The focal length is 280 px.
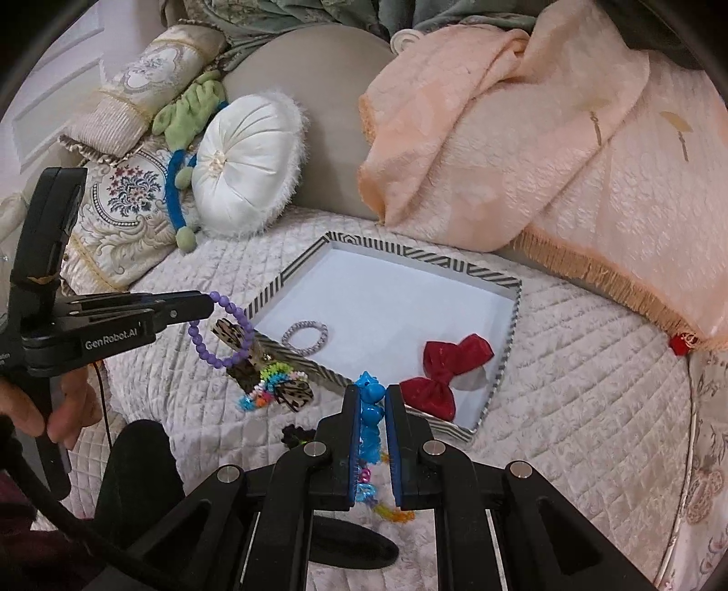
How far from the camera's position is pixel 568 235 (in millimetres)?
312

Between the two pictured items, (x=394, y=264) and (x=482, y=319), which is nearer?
(x=482, y=319)

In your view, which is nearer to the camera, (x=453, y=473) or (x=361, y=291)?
(x=453, y=473)

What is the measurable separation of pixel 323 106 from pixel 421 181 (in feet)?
0.97

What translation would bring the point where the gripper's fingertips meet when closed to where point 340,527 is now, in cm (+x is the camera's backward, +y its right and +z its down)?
(-5.0, -2.1, 12.6)

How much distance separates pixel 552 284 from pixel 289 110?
2.043 feet

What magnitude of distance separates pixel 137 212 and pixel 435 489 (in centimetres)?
87.1

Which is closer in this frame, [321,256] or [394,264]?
[394,264]

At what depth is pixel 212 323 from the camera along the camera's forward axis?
0.42 metres

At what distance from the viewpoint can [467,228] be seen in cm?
41.8

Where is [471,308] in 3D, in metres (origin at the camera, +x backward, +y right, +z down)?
(-0.360, 0.142, -0.019)

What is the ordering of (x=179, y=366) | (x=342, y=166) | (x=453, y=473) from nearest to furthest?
1. (x=453, y=473)
2. (x=179, y=366)
3. (x=342, y=166)

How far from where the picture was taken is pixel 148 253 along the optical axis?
1.894 ft

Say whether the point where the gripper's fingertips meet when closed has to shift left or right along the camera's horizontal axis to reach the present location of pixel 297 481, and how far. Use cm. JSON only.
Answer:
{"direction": "left", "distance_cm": 1.9}

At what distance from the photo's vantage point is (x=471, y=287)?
0.38 m

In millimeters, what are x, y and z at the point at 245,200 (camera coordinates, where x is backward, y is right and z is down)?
(-519, -255, -260)

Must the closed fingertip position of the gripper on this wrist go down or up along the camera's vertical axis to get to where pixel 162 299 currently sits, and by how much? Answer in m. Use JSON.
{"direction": "up", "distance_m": 0.052}

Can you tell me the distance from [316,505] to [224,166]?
0.70 meters

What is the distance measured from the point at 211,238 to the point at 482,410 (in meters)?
0.71

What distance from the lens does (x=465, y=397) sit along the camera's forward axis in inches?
11.11

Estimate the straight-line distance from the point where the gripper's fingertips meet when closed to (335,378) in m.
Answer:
0.17

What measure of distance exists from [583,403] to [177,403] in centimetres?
52.2

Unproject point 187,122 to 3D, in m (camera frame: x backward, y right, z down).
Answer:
(-0.567, -0.550, -0.619)

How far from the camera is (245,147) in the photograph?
47.7 cm

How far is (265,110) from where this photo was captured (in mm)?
452

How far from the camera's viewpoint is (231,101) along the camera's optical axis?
23.30 inches

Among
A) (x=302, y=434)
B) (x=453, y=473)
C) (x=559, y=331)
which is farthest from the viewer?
(x=559, y=331)
